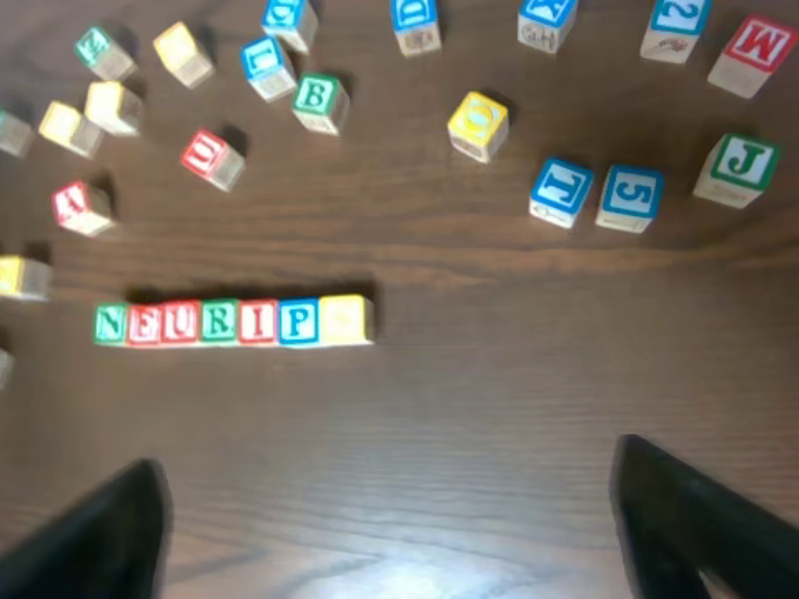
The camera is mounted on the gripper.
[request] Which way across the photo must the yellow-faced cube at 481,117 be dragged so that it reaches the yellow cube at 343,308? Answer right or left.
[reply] Left
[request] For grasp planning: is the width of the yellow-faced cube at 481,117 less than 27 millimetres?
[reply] No
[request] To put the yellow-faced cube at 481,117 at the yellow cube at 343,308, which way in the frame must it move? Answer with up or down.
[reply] Down
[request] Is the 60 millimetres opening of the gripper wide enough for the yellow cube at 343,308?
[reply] Yes
